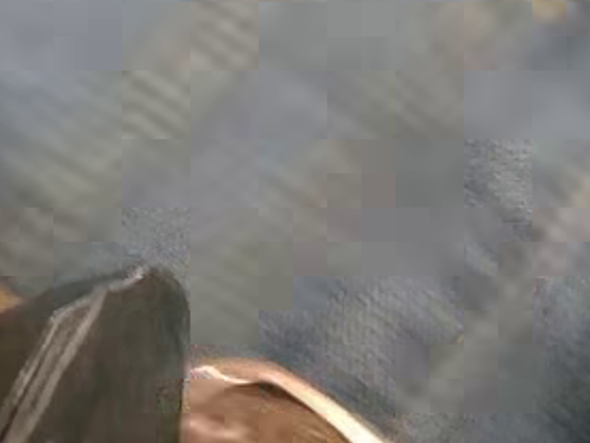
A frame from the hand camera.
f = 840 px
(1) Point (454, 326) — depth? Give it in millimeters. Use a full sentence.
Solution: In camera coordinates, point (454, 326) has a depth of 136 mm.
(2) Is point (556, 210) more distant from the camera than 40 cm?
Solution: nope
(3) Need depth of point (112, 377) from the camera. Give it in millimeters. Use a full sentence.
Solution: The range from the camera to point (112, 377) is 76 mm.
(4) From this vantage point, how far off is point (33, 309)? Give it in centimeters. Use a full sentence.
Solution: Point (33, 309) is at a depth of 7.9 cm.
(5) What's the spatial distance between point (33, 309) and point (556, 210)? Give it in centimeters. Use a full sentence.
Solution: The distance separating point (33, 309) and point (556, 210) is roughly 10.2 cm.
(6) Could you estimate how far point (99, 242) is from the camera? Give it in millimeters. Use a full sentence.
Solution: In this image, the depth of point (99, 242) is roughly 143 mm.
